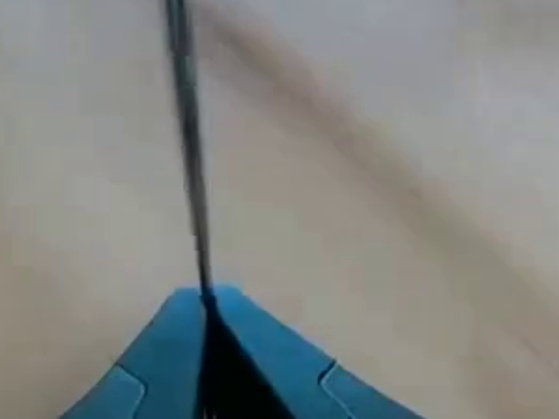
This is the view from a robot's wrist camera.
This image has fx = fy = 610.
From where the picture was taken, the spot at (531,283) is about 120 mm away.
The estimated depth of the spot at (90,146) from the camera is 114 mm.
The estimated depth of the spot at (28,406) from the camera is 97 mm.
